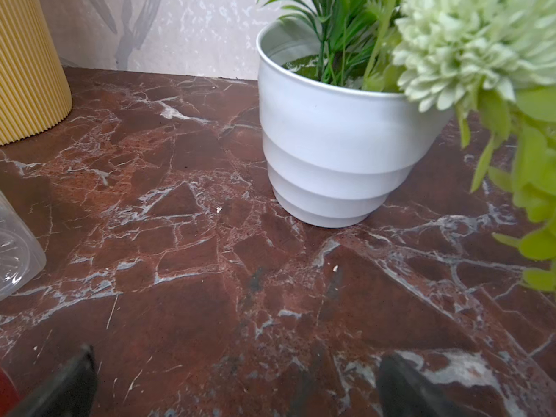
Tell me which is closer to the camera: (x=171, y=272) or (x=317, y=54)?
(x=171, y=272)

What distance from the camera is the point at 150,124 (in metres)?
0.313

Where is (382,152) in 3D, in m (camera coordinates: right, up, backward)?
(0.055, 0.029, -0.169)

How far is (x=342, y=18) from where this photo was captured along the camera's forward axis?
0.549 ft

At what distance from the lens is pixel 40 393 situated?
6.6 cm

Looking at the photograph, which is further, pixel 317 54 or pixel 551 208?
pixel 317 54

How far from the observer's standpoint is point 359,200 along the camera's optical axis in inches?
8.08

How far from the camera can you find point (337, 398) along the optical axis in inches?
6.40

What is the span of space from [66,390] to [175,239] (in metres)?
0.148

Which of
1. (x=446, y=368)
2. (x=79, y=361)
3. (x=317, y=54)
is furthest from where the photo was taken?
(x=317, y=54)

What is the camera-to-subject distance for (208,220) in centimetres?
23.1

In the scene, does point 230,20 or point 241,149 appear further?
point 230,20

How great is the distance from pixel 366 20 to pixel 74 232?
24.3 cm

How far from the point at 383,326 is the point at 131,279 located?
6.65 inches

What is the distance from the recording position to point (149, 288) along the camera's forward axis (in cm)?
18.6

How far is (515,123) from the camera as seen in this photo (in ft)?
0.397

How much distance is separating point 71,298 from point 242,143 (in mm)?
205

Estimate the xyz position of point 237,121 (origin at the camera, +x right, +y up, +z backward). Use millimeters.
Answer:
(-50, 95, -331)

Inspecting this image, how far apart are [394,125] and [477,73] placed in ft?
0.156

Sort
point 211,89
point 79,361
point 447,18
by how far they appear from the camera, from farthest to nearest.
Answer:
point 211,89 → point 447,18 → point 79,361

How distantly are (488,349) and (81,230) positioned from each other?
11.32 inches

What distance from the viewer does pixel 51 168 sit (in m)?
0.250

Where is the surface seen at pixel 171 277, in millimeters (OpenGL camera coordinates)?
(-77, -46, -194)
